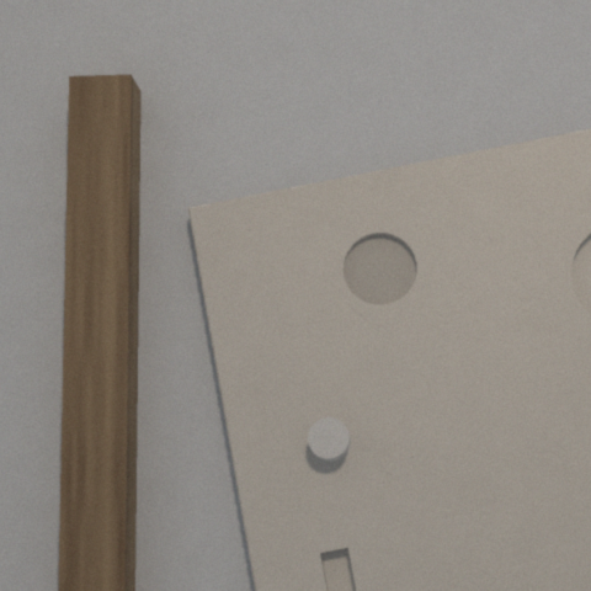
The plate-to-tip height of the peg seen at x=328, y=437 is 0.8 cm.
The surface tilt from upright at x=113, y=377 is 90 degrees.
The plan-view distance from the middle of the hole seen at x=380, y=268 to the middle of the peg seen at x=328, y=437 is 5.7 cm.
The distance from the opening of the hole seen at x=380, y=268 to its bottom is 0.3 cm.
